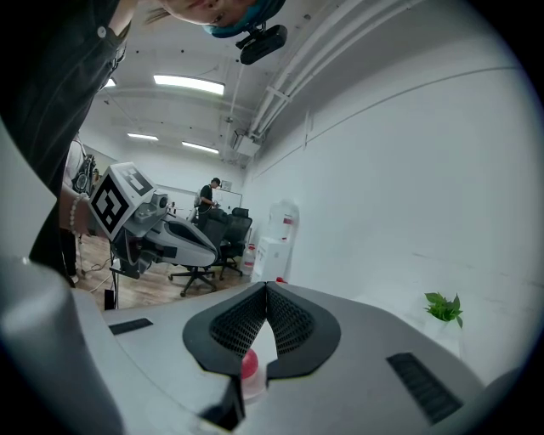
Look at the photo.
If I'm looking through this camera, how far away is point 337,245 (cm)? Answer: 89.2
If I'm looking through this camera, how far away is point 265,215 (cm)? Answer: 226.9
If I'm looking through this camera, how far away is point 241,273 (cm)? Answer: 198.7
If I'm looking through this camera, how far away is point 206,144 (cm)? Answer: 373.6
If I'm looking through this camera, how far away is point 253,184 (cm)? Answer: 341.4
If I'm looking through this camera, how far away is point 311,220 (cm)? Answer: 120.0
